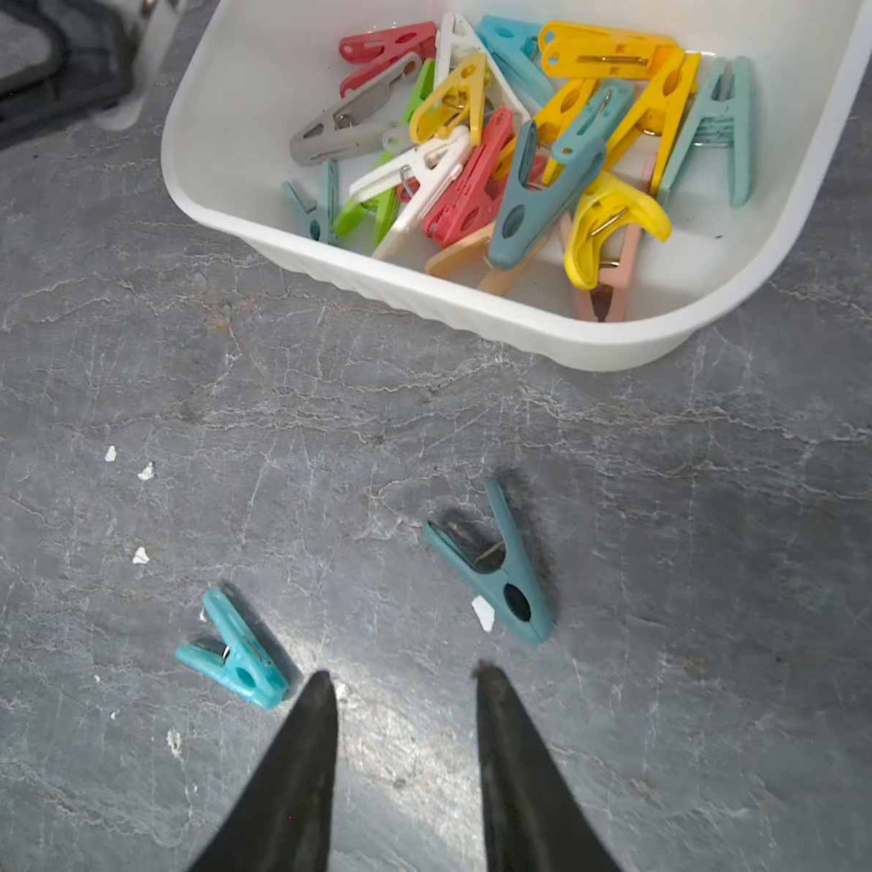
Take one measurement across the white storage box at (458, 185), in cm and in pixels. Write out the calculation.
Real size ≈ 22.7 cm
Opposite edges: (168, 185), (820, 185)
Size in the image = 820 - 168 = 652 px
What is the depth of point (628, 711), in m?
0.17
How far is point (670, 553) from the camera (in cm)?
17.8
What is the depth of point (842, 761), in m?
0.15
